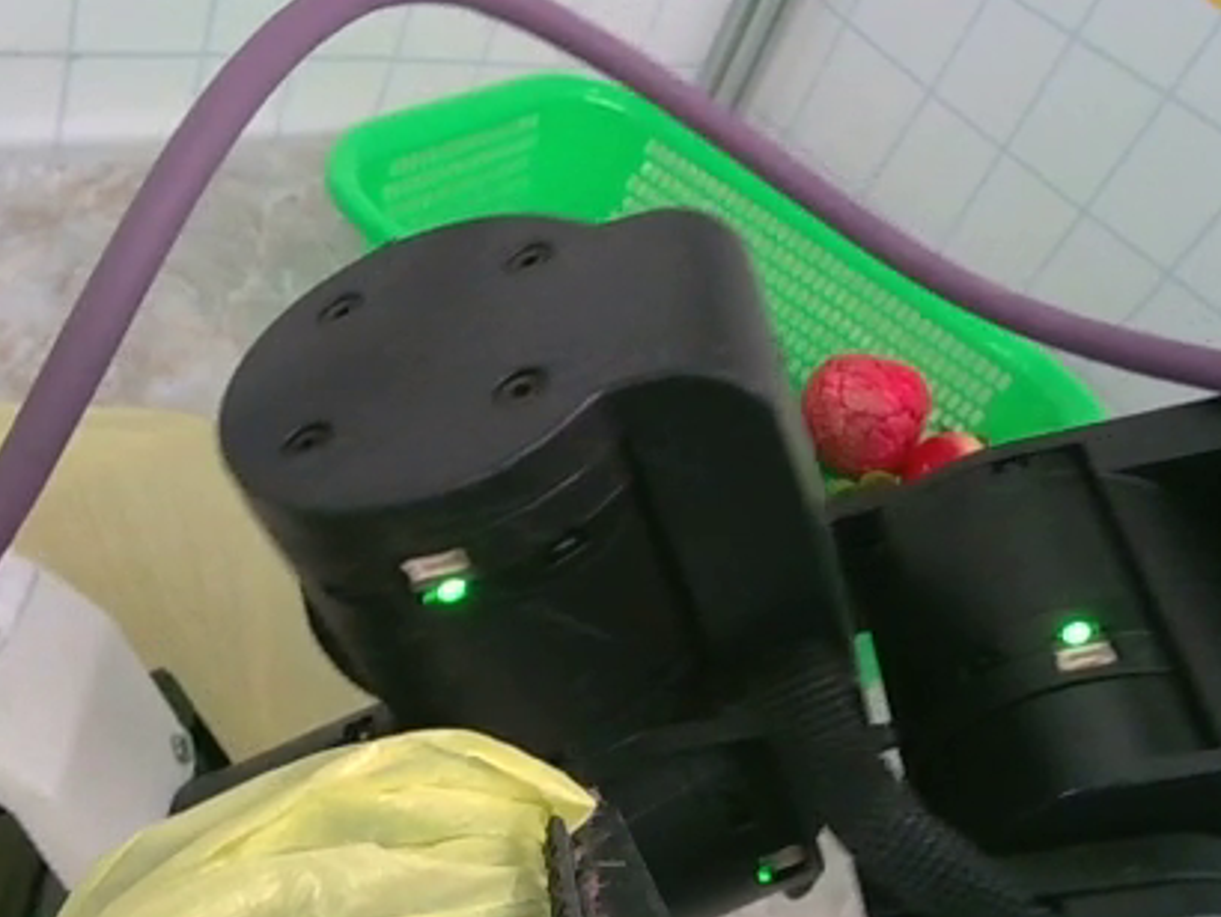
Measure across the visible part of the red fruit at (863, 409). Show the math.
Actual span ≈ 6.3 cm
Opposite edges: (843, 471), (881, 358)
Apparent span = √((881 - 843)² + (471 - 358)²) = 119 px
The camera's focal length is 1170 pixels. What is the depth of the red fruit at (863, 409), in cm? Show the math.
Depth = focal length × actual span / apparent span = 1170 × 6.3 / 119 = 61.9 cm
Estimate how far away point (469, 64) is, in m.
0.81
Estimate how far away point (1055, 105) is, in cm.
77.1
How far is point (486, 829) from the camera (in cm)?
8.7
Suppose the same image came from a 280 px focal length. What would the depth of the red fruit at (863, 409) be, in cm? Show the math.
Depth = focal length × actual span / apparent span = 280 × 6.3 / 119 = 14.8 cm
